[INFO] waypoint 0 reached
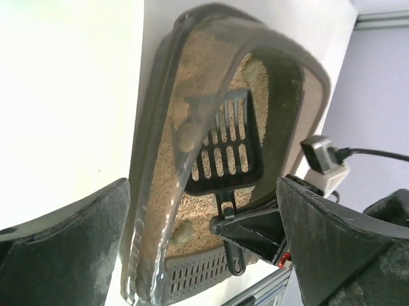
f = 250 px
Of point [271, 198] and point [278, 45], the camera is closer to point [278, 45].
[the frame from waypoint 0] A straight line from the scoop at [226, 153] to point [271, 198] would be 0.081 m long.
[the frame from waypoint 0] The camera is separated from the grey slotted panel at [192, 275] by 0.315 m.
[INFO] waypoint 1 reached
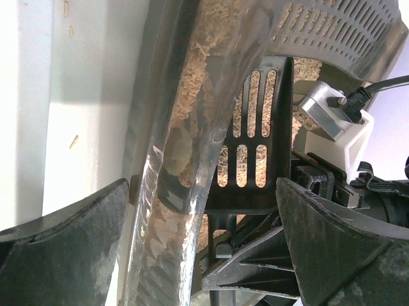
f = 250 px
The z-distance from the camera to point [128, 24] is 0.148 m.
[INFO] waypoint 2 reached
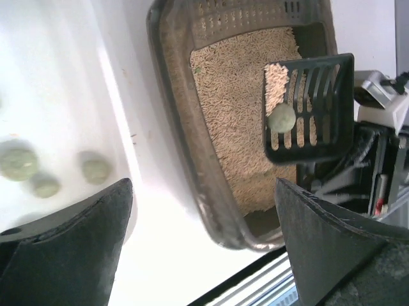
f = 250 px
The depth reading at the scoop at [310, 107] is 0.274 m.
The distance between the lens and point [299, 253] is 0.110 m.
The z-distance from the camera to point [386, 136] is 0.262 m.
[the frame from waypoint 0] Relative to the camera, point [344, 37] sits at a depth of 0.580 m.
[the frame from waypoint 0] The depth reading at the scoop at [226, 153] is 0.302 m.
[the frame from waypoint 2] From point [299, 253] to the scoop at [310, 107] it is 0.204 m.
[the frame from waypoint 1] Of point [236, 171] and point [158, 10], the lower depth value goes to point [158, 10].
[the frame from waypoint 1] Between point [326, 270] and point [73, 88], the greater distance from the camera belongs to point [73, 88].
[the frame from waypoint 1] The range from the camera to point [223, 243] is 0.189 m.
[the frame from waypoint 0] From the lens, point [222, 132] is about 0.300 m away.
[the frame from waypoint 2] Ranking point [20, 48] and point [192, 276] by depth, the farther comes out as point [192, 276].
